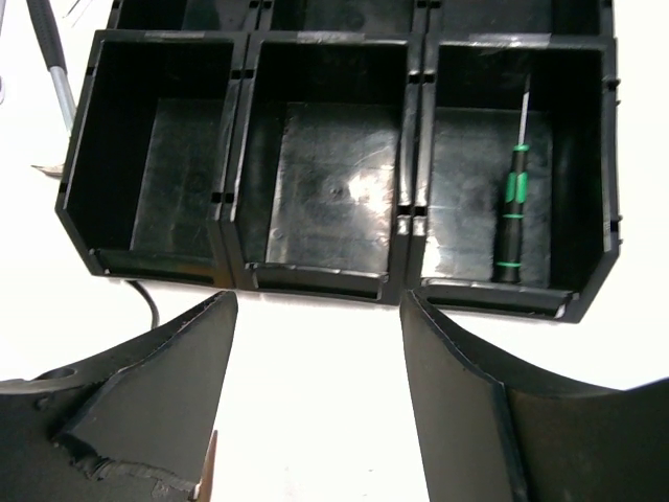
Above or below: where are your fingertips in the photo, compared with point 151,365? In the photo, the fingertips are above point 151,365.
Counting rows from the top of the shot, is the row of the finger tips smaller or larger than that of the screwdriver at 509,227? The row number is larger for the finger tips.
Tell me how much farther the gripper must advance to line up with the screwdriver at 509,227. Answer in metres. Approx. 0.122 m.
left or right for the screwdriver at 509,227 Should be right.
